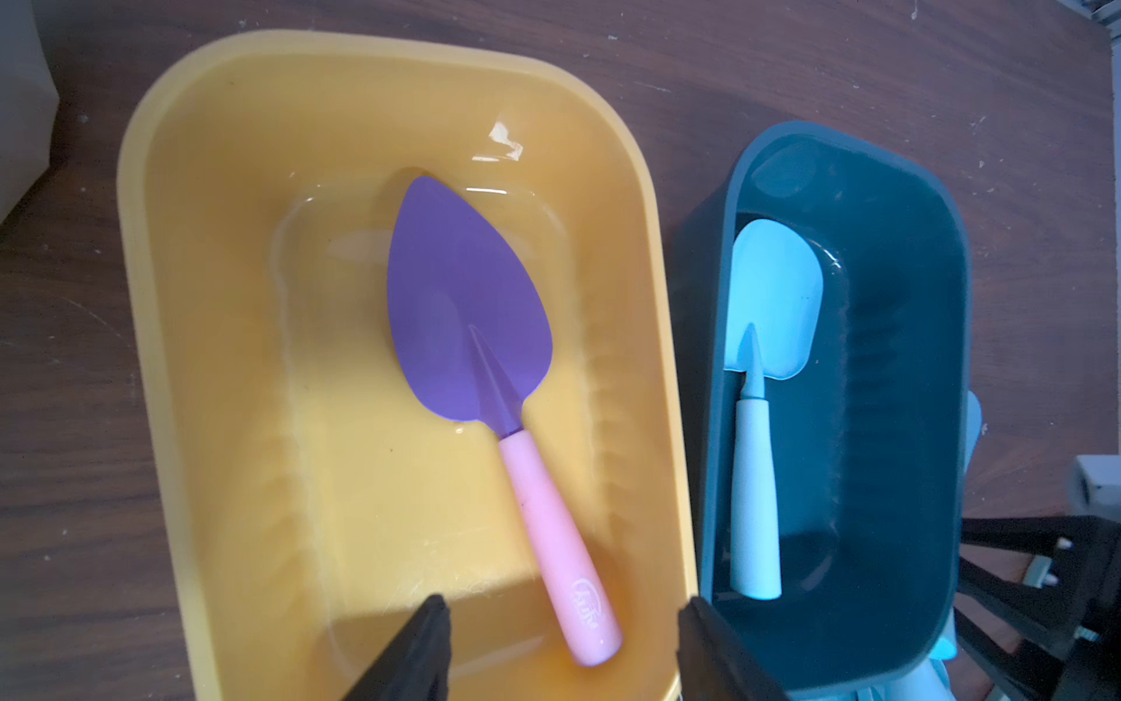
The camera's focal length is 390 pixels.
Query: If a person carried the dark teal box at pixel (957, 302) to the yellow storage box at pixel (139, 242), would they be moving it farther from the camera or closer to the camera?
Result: closer
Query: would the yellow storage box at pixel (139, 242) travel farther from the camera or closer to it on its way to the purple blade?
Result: farther
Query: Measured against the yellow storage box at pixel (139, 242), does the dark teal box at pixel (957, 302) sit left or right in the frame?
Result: right
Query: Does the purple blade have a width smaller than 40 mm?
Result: no
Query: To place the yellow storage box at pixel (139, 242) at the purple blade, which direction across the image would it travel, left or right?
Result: right
